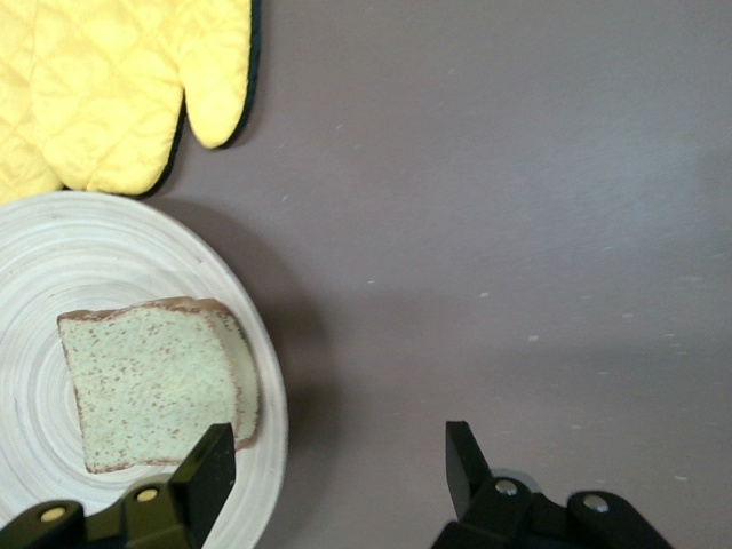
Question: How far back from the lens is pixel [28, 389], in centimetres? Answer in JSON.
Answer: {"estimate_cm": 33}

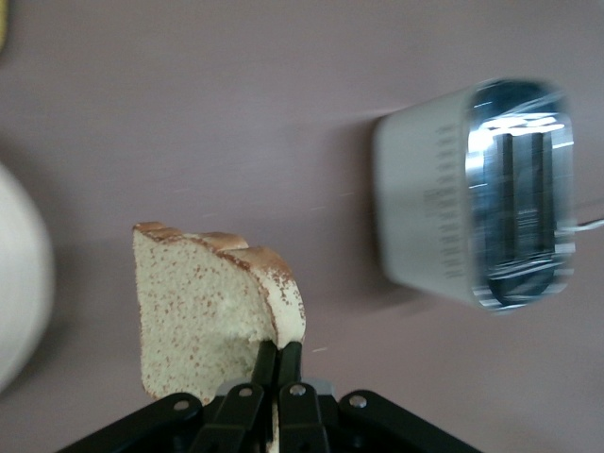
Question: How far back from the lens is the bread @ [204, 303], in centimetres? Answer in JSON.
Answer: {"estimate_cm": 18}

